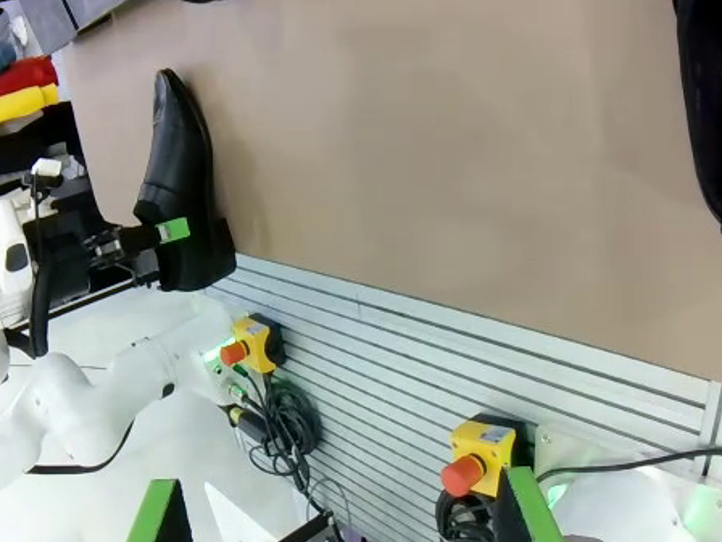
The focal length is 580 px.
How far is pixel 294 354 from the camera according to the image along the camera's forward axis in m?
0.993

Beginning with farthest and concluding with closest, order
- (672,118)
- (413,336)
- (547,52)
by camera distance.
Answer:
1. (413,336)
2. (547,52)
3. (672,118)

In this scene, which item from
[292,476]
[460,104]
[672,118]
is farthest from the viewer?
[292,476]

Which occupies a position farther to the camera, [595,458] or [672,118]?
[595,458]

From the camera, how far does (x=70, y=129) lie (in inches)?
74.69

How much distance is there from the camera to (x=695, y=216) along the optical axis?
307 millimetres

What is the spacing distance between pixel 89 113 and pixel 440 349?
0.743 m

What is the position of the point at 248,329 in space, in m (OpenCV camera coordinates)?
(-0.191, 0.099, 0.984)

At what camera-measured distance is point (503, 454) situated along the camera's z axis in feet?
2.032

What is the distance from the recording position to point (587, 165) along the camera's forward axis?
35.2cm

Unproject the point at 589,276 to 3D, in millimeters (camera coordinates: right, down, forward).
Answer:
(154, 2, 377)

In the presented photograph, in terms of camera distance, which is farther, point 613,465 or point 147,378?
point 147,378

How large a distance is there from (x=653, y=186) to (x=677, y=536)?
15.17 inches

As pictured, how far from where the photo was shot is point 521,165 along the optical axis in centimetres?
38.8

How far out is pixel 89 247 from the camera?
574mm

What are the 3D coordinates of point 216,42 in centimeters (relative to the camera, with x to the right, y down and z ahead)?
(-15.5, -25.3, 60.1)

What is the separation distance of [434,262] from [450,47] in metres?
0.175

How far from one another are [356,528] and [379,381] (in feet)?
1.303

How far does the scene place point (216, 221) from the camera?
705mm

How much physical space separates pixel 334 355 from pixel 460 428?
0.938ft

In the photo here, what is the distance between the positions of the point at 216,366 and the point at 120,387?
0.617ft

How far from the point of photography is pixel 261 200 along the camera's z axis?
64.2 cm

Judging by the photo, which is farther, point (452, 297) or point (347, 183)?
point (347, 183)
